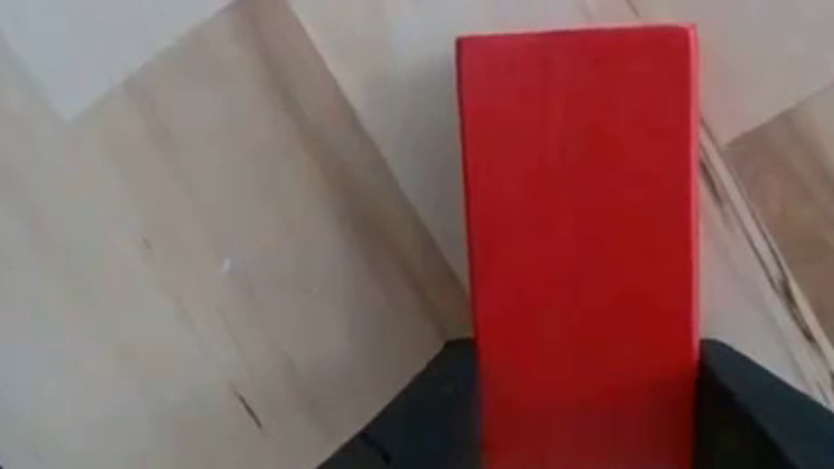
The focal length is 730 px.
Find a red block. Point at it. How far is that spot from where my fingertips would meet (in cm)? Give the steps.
Where the fingertips would meet: at (583, 368), depth ~ 10.9 cm
Red block: at (580, 95), depth ~ 8.8 cm
Forward = object depth - fingertip depth = 8.8 - 10.9 = -2.1 cm
Right of the fingertips ~ -0.2 cm
Down from the fingertips ~ -3.6 cm
Straight-line distance = sqrt(forward**2 + right**2 + down**2) = sqrt((-2.1)**2 + (-0.2)**2 + (-3.6)**2) = 4.2 cm
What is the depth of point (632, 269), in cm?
9.3
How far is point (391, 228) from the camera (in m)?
0.106
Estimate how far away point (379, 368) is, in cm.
11.0
